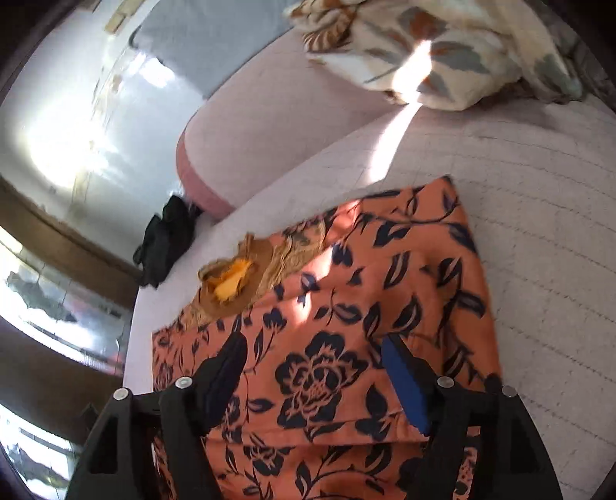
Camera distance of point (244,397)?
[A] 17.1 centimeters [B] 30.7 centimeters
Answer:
A
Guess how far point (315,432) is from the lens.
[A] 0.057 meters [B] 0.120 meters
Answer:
B
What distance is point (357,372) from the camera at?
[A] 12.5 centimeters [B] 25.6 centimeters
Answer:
A
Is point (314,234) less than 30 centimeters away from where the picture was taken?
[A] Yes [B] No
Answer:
A
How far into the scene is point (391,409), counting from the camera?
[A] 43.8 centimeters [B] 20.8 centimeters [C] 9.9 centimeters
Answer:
C
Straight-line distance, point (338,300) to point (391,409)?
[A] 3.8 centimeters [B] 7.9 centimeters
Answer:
B
